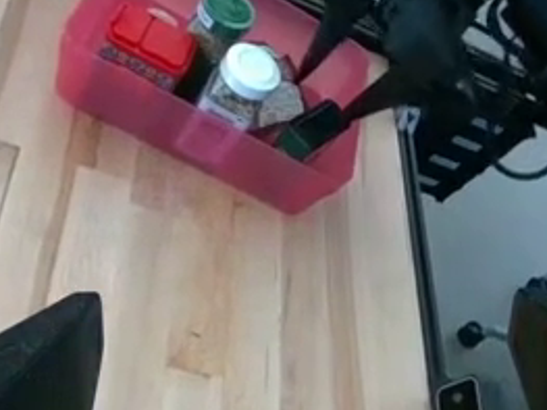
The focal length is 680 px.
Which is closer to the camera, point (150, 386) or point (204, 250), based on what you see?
point (150, 386)

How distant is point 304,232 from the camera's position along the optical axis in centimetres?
59.1

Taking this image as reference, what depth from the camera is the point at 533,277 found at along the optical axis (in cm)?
212.8

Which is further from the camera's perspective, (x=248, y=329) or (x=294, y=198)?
(x=294, y=198)

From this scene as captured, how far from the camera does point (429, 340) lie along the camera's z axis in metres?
0.597

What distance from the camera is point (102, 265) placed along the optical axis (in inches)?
18.84

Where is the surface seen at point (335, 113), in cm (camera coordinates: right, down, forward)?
(5.0, -7.5, 55.2)

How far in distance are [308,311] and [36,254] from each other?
0.717ft

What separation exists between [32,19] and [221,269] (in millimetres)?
267

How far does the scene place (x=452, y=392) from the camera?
0.540m

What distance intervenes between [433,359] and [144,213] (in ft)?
0.914

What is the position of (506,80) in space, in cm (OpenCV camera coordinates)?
(29.6, -15.9, 86.8)

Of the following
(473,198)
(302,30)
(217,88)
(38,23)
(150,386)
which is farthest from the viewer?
(473,198)

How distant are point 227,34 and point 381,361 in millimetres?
290

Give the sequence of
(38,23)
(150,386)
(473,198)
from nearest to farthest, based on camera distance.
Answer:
(150,386), (38,23), (473,198)

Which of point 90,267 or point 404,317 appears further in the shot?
point 404,317

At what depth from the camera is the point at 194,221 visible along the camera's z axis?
53.9 cm

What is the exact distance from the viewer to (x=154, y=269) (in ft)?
1.631

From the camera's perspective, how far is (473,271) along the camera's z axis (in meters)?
2.006

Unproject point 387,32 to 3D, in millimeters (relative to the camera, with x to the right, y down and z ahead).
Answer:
(85, -130, 509)

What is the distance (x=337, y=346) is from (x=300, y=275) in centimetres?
6.5

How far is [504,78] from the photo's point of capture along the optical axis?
34.22 inches

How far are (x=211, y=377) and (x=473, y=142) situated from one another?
562 mm
